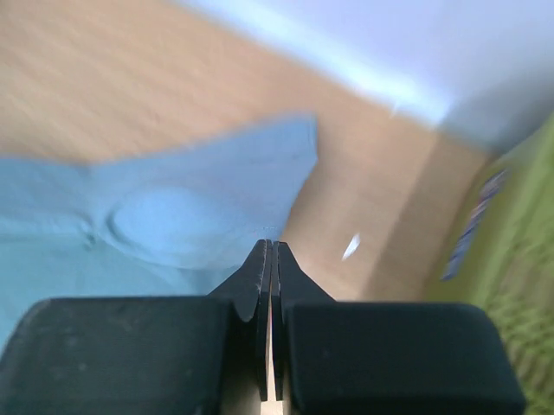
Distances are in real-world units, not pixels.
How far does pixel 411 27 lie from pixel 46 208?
1.609 feet

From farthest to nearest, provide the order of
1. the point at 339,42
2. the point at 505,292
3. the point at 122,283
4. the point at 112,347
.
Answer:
the point at 339,42 → the point at 122,283 → the point at 505,292 → the point at 112,347

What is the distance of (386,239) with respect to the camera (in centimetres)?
40.8

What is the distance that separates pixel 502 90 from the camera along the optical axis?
0.379m

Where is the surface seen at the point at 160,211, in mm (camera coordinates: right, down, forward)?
(-145, 5, 417)

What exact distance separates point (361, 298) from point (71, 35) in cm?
53.3

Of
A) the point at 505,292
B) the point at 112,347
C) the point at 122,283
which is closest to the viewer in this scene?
the point at 112,347

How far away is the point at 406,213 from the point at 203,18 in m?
0.382

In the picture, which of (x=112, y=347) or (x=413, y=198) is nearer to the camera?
(x=112, y=347)

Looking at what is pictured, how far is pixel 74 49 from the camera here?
18.60 inches

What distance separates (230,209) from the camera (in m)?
0.420

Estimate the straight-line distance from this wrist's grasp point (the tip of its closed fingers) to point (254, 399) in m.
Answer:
0.077

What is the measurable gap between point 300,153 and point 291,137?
2.4 centimetres

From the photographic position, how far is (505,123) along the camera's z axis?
0.423 m

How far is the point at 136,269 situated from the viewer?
16.31 inches

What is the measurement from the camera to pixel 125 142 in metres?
0.444

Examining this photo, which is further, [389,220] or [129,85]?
[129,85]

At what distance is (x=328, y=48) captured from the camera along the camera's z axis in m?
0.460

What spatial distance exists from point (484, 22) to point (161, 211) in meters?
0.396

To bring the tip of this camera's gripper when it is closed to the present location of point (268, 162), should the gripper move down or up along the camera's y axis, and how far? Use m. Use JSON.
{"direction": "up", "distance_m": 0.075}

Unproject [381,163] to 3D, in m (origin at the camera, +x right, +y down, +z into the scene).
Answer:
(0.129, -0.054, 0.424)

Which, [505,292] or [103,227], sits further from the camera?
[103,227]

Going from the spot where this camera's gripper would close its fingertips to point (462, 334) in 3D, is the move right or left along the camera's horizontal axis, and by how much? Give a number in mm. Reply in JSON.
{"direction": "right", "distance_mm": 20}

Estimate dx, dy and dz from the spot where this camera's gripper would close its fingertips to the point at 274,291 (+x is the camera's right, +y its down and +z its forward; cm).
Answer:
(0.2, 0.4, -6.2)

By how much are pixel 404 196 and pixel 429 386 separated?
0.413 metres

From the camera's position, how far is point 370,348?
0.103 ft

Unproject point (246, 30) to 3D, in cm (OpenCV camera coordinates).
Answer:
(-4.4, -24.5, 46.7)
